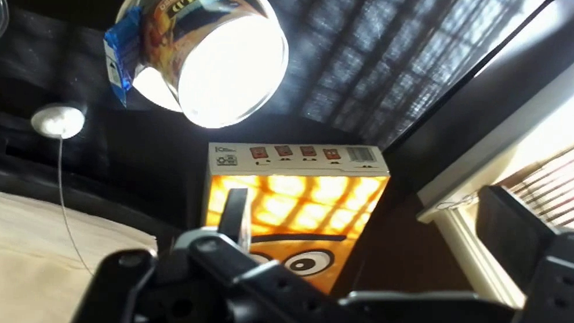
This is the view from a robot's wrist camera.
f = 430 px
[request] Camera distance of the orange box located at (296, 201)?
Options: 27 cm | 135 cm | 79 cm | 46 cm
[reply] 46 cm
[request] How much deeper does the spot at pixel (523, 116) sit in the image than the spot at pixel (255, 278)?
Options: 139 cm | 78 cm
[reply] 78 cm
[request] how far away is the small blue packet located at (123, 50) from the spot at pixel (144, 204)
Options: 7 cm | 13 cm | 24 cm | 44 cm
[reply] 24 cm
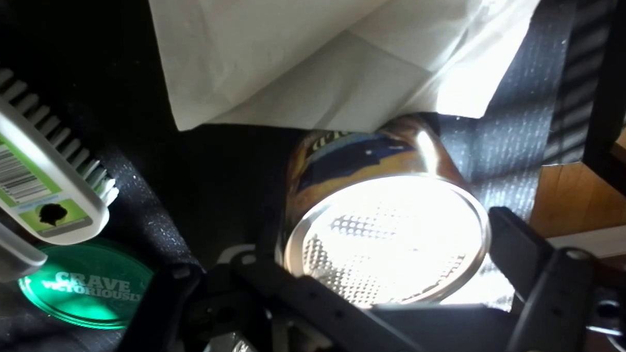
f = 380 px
[request] Camera distance of the spot at pixel (512, 21)?
Options: 16 cm | 24 cm | 38 cm
[reply] 16 cm
[request] How much deeper does the spot at pixel (135, 296) sit in the image than the spot at pixel (153, 7)?
Options: 47 cm | 22 cm | 11 cm
[reply] 11 cm
[request] how far away is the can located at (368, 161) from the spot at pixel (11, 269)
Options: 5 cm | 14 cm | 8 cm
[reply] 14 cm
